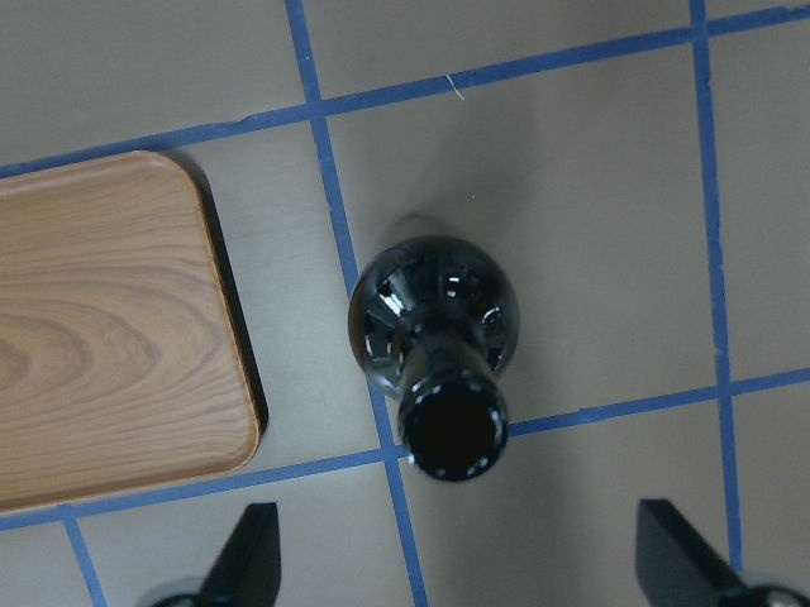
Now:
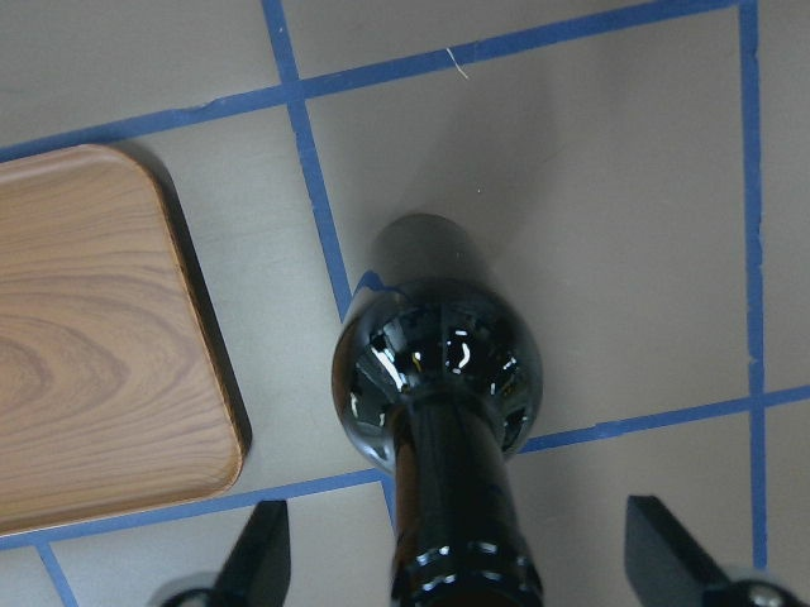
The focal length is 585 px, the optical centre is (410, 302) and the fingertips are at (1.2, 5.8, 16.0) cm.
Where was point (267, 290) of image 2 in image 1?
[287, 282]
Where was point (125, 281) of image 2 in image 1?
[164, 272]
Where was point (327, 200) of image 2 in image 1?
[342, 203]
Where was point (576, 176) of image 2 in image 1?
[557, 185]
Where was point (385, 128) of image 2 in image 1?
[394, 142]
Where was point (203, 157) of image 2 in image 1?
[236, 164]
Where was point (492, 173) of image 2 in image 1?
[485, 182]
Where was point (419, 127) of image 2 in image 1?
[423, 142]
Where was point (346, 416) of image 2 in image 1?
[363, 358]
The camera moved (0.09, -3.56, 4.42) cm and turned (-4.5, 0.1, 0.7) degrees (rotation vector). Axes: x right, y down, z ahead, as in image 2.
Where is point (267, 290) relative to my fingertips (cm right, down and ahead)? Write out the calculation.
In image 1: (287, 282)
Lens distortion: small
Without the rotation = (287, 282) rotated by (4.5, -0.1, -0.7) degrees = (285, 237)
Parallax in y = 237 - 290 = -53 px
Pixels from centre = 237 - 302 = -65 px
Depth = (focal length * move down - pixels from centre * move ahead) / parallax = (585 * (-3.56) - (-65) * 4.42) / (-53) = (-2082.6 - (-287.3)) / (-53) = -1795.3 / (-53) = 33.9 cm
Right of the camera = (x - centre x) * depth / focal length = (267 - 410) * 33.9 / 585 = -8.3 cm
Down from the camera = (y - centre y) * depth / focal length = (290 - 302) * 33.9 / 585 = -0.7 cm
Offset = (right, down, depth) - fingertips = (-8.3, -0.7, 33.9) - (1.2, 5.8, 16.0) = (-9.5, -6.5, 17.9) cm
If I closed now, would that point be between the fingertips? no
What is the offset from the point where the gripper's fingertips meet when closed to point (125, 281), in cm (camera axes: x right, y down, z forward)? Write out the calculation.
In image 1: (164, 272)
Lens distortion: small
Without the rotation = (164, 272) rotated by (4.5, -0.1, -0.7) degrees = (160, 229)
Parallax in y = 229 - 281 = -52 px
Pixels from centre = 229 - 302 = -73 px
Depth = (focal length * move down - pixels from centre * move ahead) / parallax = (585 * (-3.56) - (-73) * 4.42) / (-52) = (-2082.6 - (-322.66)) / (-52) = -1759.94 / (-52) = 33.8 cm
Right of the camera = (x - centre x) * depth / focal length = (125 - 410) * 33.8 / 585 = -16.5 cm
Down from the camera = (y - centre y) * depth / focal length = (281 - 302) * 33.8 / 585 = -1.2 cm
Offset = (right, down, depth) - fingertips = (-16.5, -1.2, 33.8) - (1.2, 5.8, 16.0) = (-17.7, -7.0, 17.8) cm
If I closed now, would that point be between the fingertips? no
